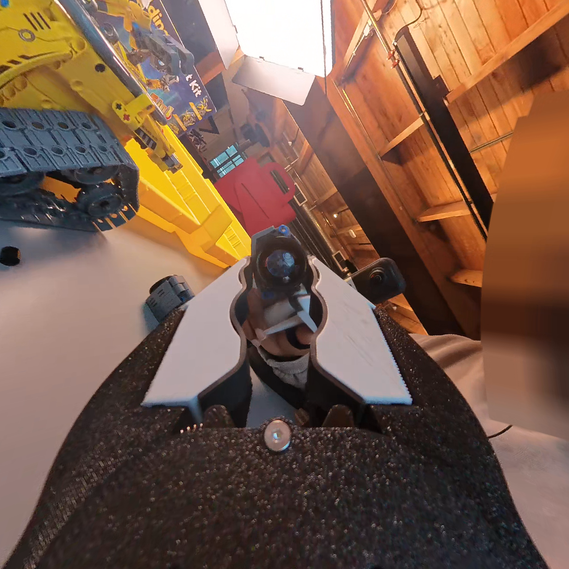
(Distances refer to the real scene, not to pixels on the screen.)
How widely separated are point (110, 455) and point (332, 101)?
465.2 centimetres

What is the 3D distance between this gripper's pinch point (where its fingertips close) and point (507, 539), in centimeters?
13.2

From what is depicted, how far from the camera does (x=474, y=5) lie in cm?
200.8

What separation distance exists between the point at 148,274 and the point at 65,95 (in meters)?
0.156

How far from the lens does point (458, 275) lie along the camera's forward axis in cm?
403.6

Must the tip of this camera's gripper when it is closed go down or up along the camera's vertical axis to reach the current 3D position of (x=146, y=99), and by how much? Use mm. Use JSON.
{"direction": "up", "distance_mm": 114}

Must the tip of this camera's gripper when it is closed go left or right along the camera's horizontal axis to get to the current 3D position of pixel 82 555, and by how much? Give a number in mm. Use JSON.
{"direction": "left", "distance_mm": 32}

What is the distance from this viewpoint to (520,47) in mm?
1720

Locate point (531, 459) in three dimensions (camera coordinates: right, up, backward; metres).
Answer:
(0.197, -0.139, -0.191)

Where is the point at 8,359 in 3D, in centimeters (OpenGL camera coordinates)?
(-12.2, -3.3, -10.6)

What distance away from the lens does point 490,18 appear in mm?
1977

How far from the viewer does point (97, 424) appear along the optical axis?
0.188 feet

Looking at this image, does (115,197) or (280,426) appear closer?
(280,426)

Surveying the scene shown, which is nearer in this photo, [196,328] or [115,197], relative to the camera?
[196,328]

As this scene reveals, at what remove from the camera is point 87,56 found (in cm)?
12.8

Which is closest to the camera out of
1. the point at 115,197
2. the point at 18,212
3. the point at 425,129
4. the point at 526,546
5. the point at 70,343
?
the point at 526,546

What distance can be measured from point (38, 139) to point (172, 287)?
0.402ft

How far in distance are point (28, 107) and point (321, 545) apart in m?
0.235

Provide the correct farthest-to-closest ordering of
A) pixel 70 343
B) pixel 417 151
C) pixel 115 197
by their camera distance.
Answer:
pixel 417 151 → pixel 115 197 → pixel 70 343

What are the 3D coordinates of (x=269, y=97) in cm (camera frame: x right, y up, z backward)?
(-30.5, 390.2, -496.9)

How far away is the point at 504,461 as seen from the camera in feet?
0.642

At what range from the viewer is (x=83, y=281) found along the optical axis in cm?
17.3

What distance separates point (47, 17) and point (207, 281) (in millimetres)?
343

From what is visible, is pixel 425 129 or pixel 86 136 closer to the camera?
pixel 86 136

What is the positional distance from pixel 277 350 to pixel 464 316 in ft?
16.437

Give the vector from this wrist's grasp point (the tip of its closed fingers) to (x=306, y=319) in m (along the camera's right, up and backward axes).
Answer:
(0.015, -0.039, -0.016)

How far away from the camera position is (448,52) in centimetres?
237.2
